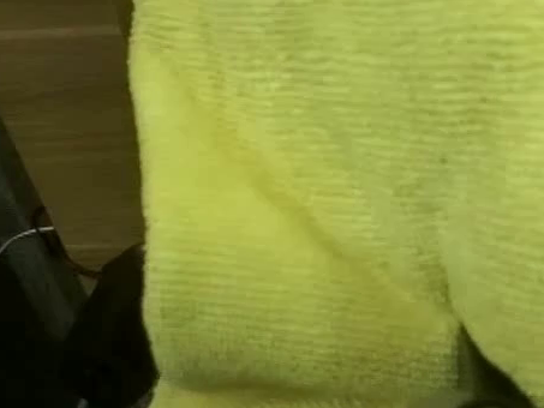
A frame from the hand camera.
> As seen in the photo, which lies farther from the camera: pixel (133, 281) or pixel (420, 339)?
pixel (133, 281)
> Find out if pixel (524, 273) is farther than 30 centimetres from the camera
no
> Note to self: check how much farther pixel (290, 203) is from the camera than pixel (537, 84). Roughly is fine.
3 centimetres
> Distance between pixel (524, 273) and pixel (133, 281) please
Roughly is fine.
96 centimetres
> Looking at this photo, what's the depth of pixel (231, 291)? Roughly is fine.
15 centimetres
> For this image, is pixel (33, 199) less than 400 centimetres away from the camera?
yes
> How much is the distance from pixel (231, 291) to pixel (420, 339)? Roughly is fine.
3 centimetres
> I'd like to know the distance between pixel (290, 203) and pixel (33, 199). Roughly is fine.
211 centimetres
